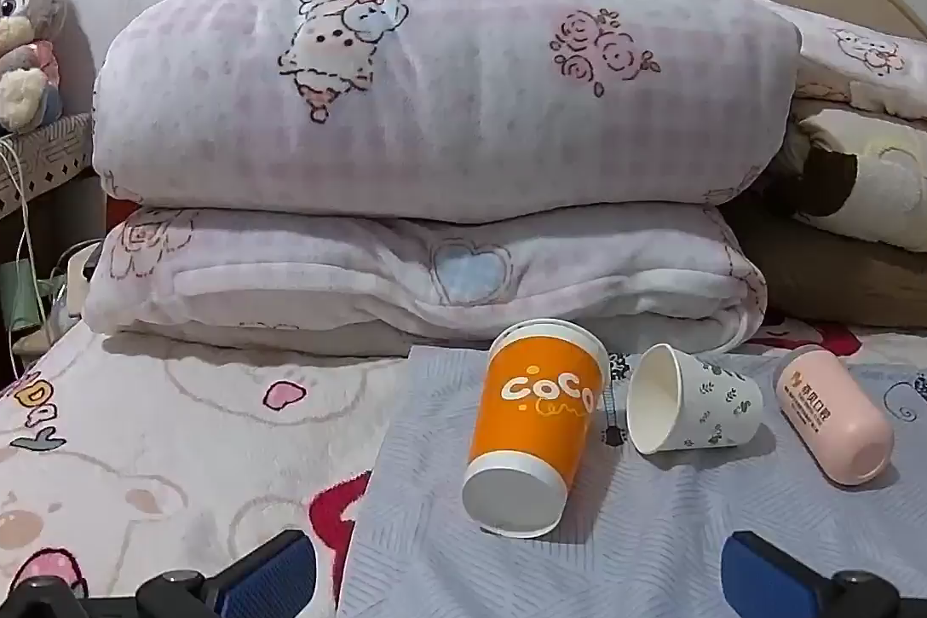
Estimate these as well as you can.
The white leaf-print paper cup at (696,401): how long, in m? roughly 0.097 m
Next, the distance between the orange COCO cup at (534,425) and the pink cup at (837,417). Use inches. roughly 8.5 in
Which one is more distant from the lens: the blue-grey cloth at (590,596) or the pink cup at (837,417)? the pink cup
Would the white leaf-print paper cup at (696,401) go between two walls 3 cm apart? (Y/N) N
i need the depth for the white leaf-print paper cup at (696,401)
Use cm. roughly 40.2 cm
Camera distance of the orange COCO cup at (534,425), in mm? roughly 365 mm
